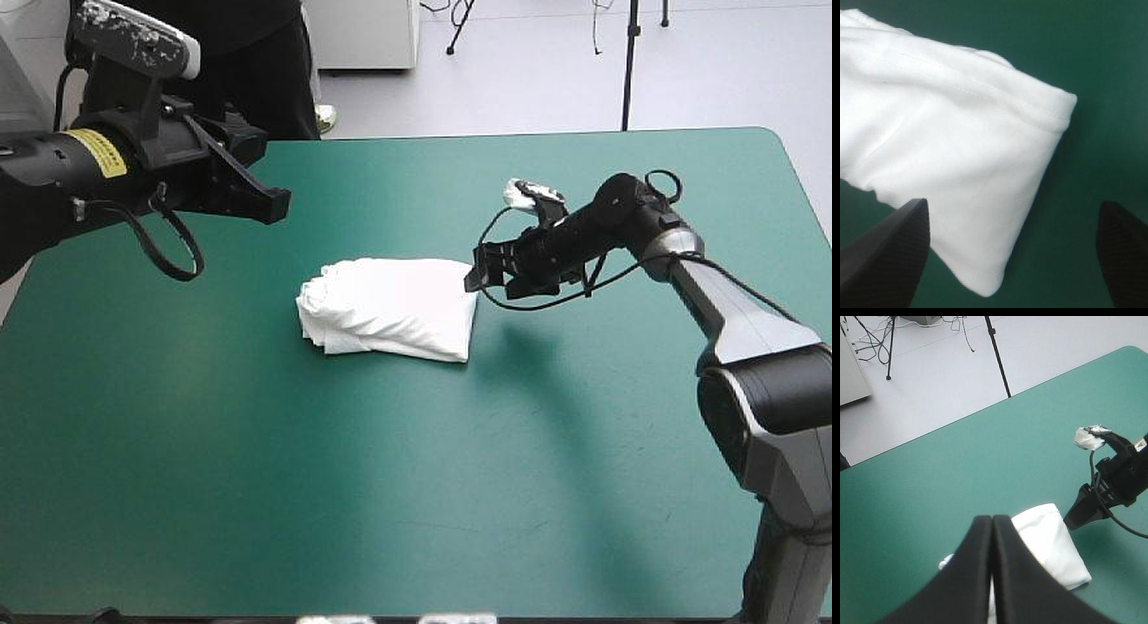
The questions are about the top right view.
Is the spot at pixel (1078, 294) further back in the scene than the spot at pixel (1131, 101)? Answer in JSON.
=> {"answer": true}
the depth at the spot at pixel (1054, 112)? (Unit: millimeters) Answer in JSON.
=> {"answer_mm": 154}
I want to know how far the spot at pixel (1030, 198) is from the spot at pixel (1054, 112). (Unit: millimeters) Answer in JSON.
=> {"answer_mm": 53}
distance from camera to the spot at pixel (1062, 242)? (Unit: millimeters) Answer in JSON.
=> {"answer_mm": 175}
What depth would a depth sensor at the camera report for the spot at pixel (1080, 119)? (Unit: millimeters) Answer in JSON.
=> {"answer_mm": 164}
